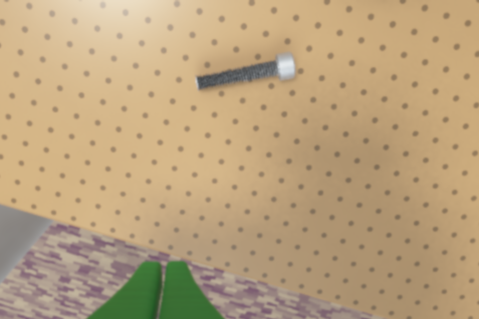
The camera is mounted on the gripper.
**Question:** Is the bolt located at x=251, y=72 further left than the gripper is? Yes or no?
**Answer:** no

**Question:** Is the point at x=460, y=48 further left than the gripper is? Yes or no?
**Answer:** no

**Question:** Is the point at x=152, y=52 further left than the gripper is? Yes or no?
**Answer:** yes

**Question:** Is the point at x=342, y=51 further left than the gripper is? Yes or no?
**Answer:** no

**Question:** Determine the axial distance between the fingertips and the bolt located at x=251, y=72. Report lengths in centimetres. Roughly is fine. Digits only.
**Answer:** 12

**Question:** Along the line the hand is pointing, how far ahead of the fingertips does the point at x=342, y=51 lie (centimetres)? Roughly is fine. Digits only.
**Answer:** 13

